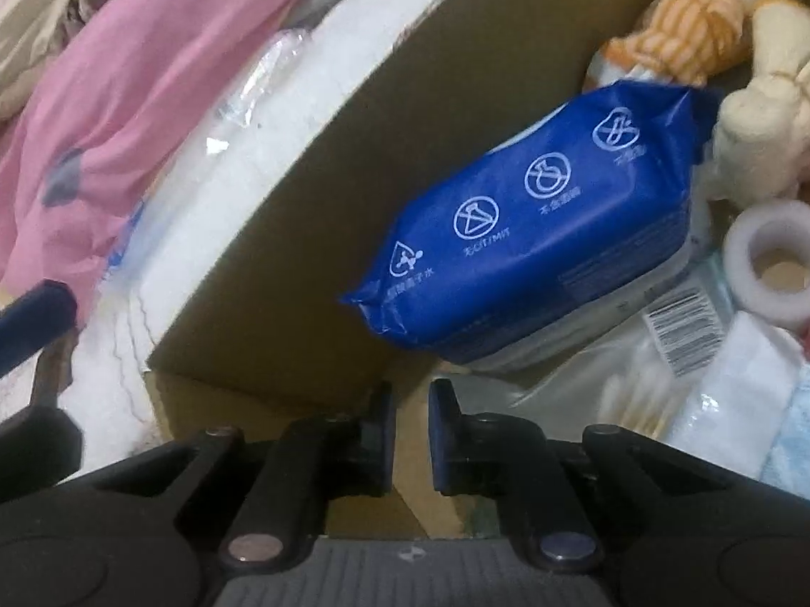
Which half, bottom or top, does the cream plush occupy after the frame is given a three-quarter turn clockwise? top
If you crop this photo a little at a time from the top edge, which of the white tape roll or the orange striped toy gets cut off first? the orange striped toy
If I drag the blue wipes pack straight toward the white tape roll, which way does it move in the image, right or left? right
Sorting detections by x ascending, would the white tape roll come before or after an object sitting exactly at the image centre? after
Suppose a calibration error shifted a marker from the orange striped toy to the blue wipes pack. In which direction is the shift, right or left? left
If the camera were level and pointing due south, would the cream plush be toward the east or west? west
